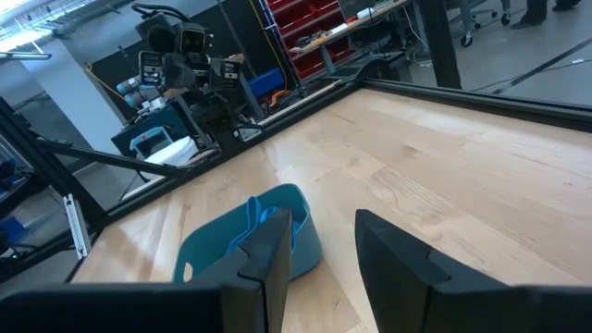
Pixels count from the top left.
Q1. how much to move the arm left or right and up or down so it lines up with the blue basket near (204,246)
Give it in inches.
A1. left 4.9 inches and down 6.4 inches

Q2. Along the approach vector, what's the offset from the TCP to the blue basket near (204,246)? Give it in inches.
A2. approximately 8.4 inches

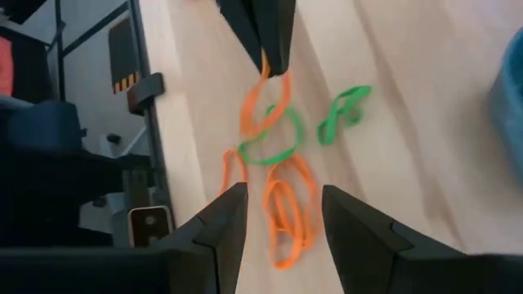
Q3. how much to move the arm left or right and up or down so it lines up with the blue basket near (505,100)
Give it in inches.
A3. right 4.1 inches and up 1.3 inches

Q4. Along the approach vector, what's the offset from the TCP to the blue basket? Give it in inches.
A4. approximately 1.2 inches

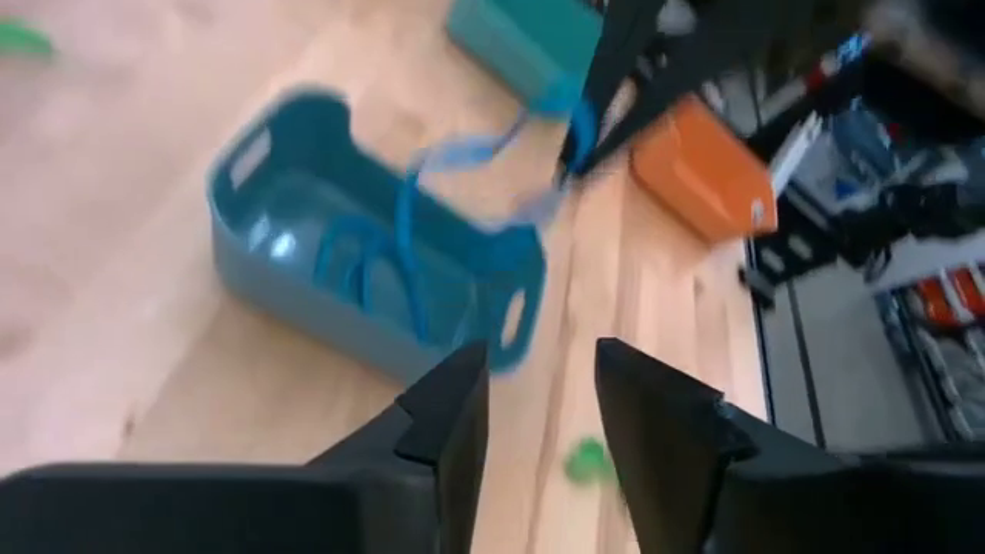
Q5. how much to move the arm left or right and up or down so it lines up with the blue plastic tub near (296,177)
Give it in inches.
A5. left 4.7 inches and up 0.6 inches

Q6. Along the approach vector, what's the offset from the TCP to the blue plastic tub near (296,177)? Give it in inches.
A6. approximately 6.9 inches

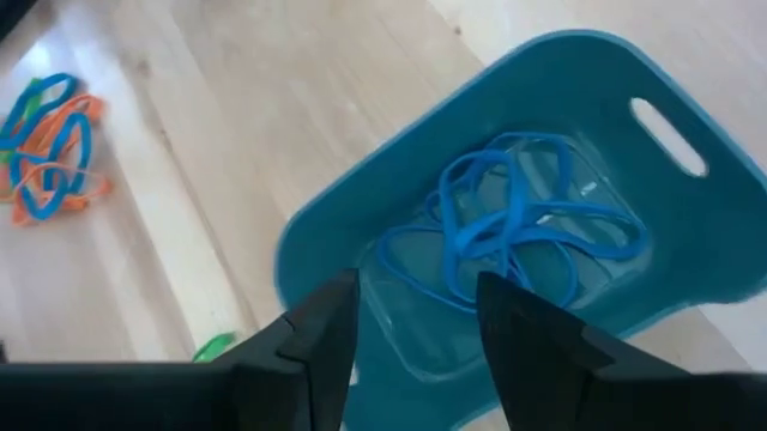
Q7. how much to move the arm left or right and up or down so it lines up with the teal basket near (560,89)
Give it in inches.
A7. right 2.3 inches and up 1.9 inches

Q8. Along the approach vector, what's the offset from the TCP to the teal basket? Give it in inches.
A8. approximately 2.6 inches

